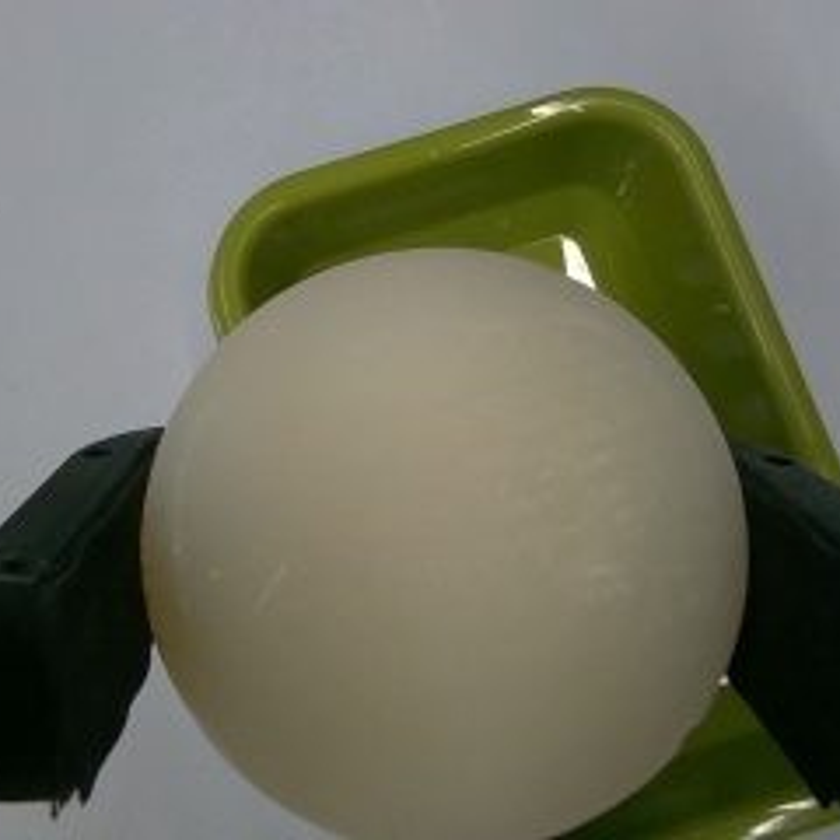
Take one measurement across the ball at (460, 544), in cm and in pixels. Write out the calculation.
Physical span ≈ 6.1 cm
Endpoints: (145, 544), (743, 544)
Span in the image = 743 − 145 = 598 px
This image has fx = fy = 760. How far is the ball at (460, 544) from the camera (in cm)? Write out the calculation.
Depth = focal length × physical span ÷ span in the image = 760 × 6.1 ÷ 598 = 7.8 cm
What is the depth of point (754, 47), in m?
0.17
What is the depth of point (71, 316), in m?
0.17
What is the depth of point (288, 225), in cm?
13.9
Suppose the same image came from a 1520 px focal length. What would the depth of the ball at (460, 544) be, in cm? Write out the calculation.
Depth = focal length × physical span ÷ span in the image = 1520 × 6.1 ÷ 598 = 15.5 cm
